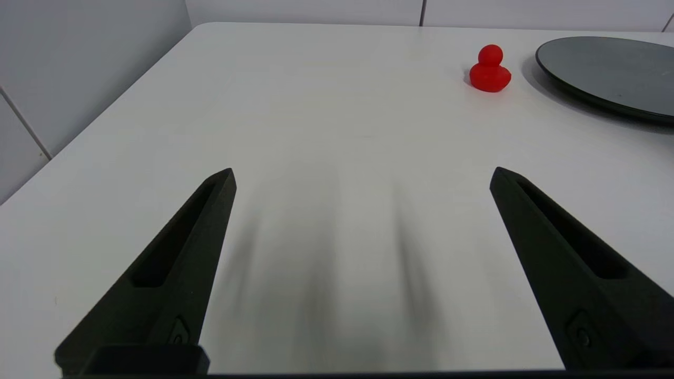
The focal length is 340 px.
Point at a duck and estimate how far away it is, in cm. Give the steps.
Location: (489, 71)
Edges: (482, 90), (502, 51)
Apparent size = √((502 − 482)² + (90 − 51)²) = 44 px
Real size ≈ 4.7 cm
Depth = focal length × real size / apparent size = 340 × 4.7 / 44 = 36.3 cm
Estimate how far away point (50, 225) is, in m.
0.235
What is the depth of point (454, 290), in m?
0.202
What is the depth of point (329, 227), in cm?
23.8
